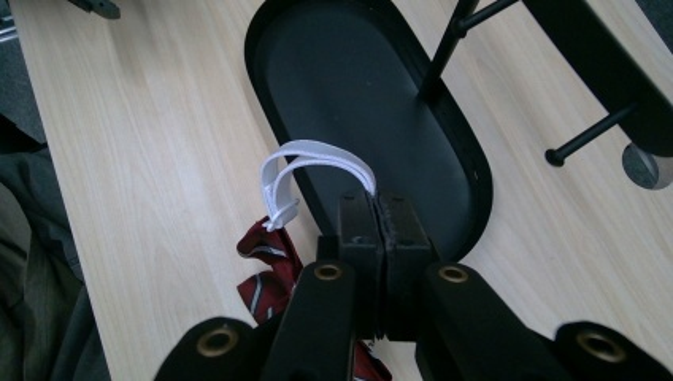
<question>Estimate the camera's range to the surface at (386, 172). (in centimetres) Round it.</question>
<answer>The distance from the camera to the surface at (386, 172) is 32 cm.</answer>
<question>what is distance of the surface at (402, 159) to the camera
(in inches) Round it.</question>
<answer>In this image, the depth of the surface at (402, 159) is roughly 13 in.</answer>
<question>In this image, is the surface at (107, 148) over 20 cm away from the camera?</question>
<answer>Yes.</answer>
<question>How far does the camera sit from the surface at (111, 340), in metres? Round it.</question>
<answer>The surface at (111, 340) is at a depth of 0.30 m.</answer>
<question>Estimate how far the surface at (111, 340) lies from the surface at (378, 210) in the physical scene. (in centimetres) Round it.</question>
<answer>The direct distance between the surface at (378, 210) and the surface at (111, 340) works out to 31 cm.</answer>
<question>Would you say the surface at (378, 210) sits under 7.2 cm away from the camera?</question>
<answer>No.</answer>
